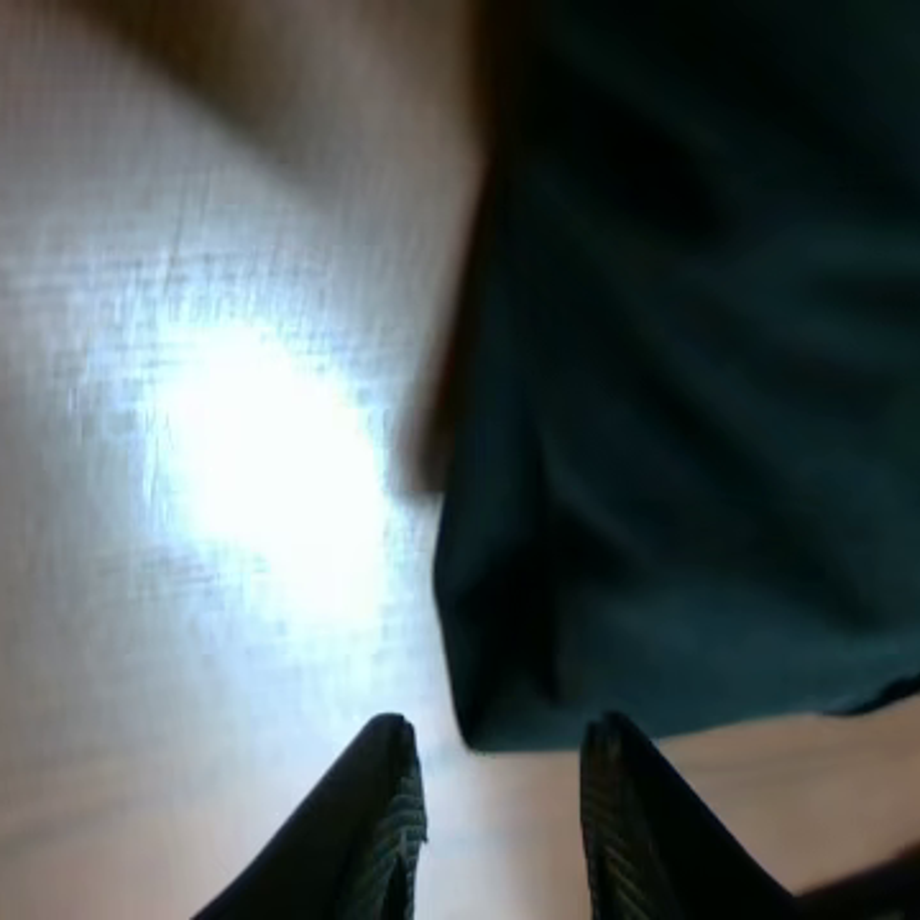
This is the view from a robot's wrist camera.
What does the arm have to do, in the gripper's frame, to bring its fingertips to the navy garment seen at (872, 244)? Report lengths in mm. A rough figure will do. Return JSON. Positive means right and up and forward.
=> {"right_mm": 73, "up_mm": 39, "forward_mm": 95}
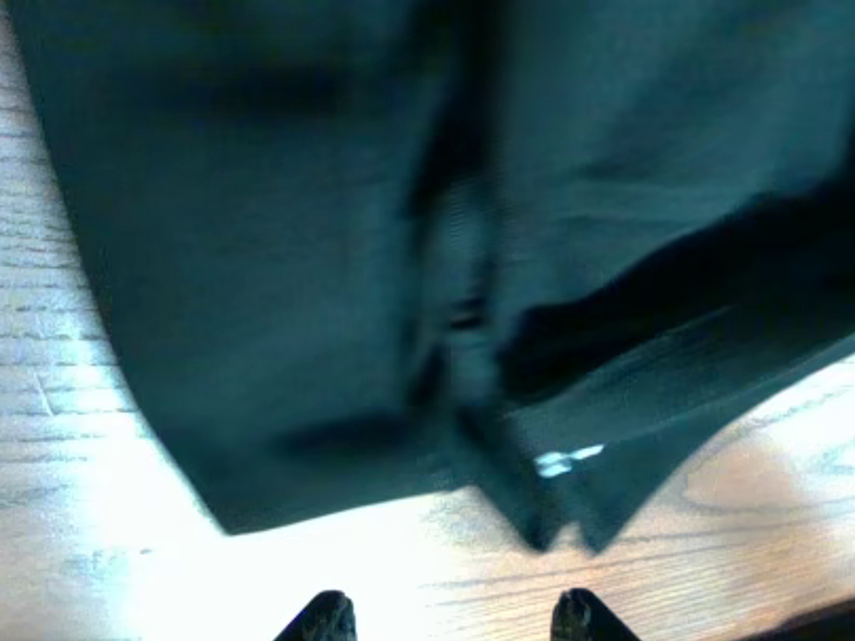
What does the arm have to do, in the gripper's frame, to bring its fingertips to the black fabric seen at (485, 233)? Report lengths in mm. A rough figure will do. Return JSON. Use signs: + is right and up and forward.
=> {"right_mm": 8, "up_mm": 30, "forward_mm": 101}
